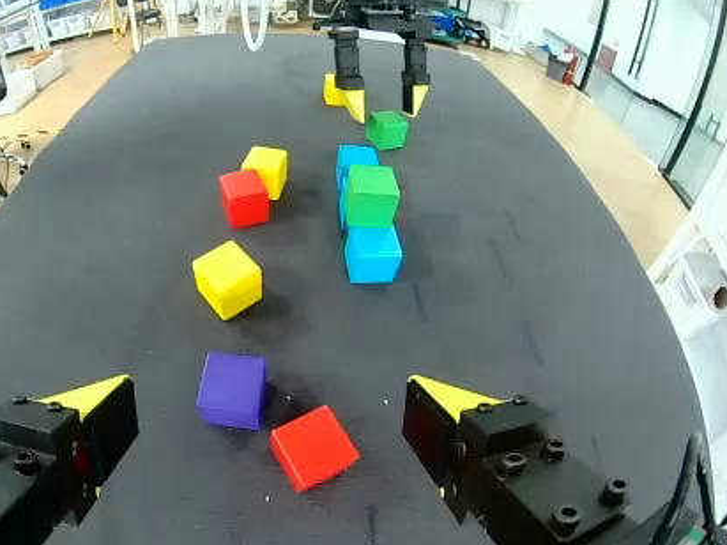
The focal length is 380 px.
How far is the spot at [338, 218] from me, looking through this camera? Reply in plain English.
In this image, the depth of the spot at [338, 218] is roughly 29.5 cm.
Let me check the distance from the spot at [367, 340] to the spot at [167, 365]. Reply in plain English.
The distance separating the spot at [367, 340] and the spot at [167, 365] is roughly 12.1 cm.
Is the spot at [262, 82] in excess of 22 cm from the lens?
yes
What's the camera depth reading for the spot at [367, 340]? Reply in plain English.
Measured from the camera, the spot at [367, 340] is 23.0 cm away.
